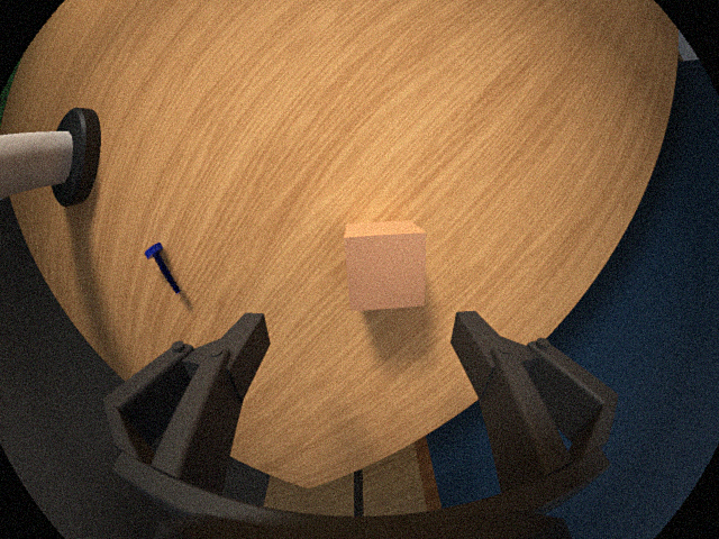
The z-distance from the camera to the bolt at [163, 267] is 13.2 centimetres.
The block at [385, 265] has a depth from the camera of 10.5 centimetres.
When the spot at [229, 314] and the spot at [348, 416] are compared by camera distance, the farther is the spot at [348, 416].
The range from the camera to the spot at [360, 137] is 11.8 centimetres.
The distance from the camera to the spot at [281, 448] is 21.1 centimetres.
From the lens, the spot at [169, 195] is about 12.4 centimetres away.
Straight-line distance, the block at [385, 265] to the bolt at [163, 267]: 14.6 centimetres.
